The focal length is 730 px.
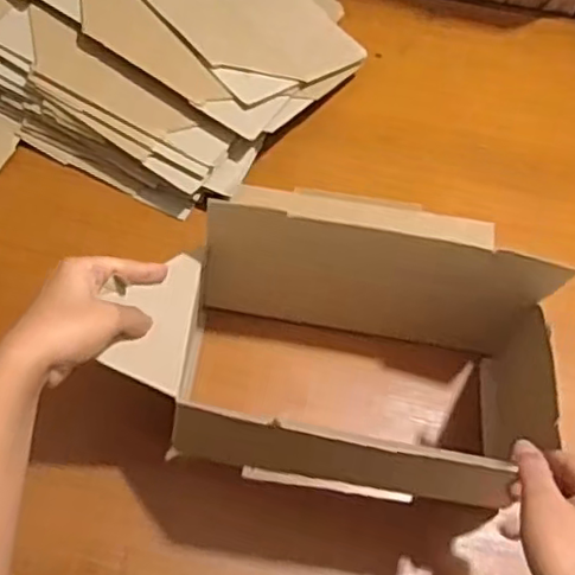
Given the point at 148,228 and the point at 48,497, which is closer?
the point at 48,497

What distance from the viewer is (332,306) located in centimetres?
68.0

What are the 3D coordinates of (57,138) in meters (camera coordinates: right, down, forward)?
(-0.235, -0.153, 0.721)

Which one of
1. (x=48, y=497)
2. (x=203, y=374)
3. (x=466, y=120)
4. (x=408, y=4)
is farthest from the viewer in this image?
(x=408, y=4)

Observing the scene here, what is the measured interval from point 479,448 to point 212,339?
0.809ft

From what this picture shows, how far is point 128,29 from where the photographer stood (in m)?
0.712

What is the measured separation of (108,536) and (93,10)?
0.499 metres

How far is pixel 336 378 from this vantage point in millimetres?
673

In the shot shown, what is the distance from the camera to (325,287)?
2.222ft

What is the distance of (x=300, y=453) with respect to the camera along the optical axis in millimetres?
622

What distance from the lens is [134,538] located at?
1.900ft

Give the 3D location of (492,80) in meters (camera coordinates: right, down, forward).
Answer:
(0.228, -0.233, 0.829)

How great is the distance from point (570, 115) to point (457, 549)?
18.88 inches

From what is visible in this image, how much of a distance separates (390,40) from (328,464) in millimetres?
495

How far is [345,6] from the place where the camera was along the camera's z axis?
86.7cm

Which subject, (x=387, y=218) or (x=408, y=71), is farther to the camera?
(x=408, y=71)

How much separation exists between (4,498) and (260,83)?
46.5 cm

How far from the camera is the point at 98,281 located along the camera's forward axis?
483 mm

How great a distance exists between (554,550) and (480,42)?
24.74 inches

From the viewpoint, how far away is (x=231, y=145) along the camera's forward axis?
70.5 centimetres

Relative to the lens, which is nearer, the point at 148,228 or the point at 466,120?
the point at 148,228

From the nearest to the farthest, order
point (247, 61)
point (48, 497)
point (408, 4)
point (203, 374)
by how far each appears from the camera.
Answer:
point (48, 497) → point (203, 374) → point (247, 61) → point (408, 4)

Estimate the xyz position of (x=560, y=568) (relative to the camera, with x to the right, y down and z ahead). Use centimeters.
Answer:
(13.8, 14.3, 39.4)
